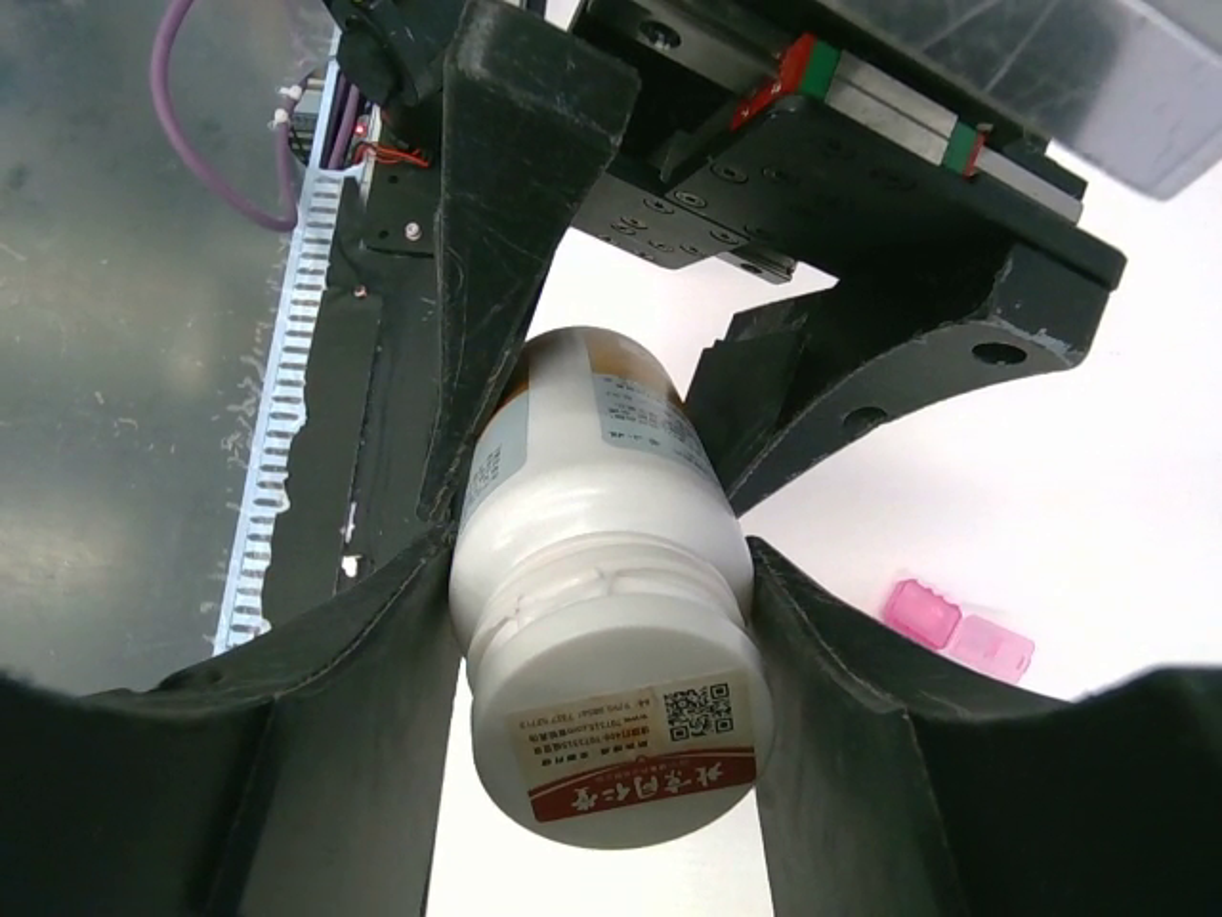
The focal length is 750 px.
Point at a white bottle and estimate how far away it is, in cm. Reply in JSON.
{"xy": [600, 581], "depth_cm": 9.5}
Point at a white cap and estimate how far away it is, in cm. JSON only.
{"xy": [621, 715], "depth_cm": 9.3}
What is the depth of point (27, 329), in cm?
47.7
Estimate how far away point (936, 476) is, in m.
0.469
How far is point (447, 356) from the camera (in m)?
0.141
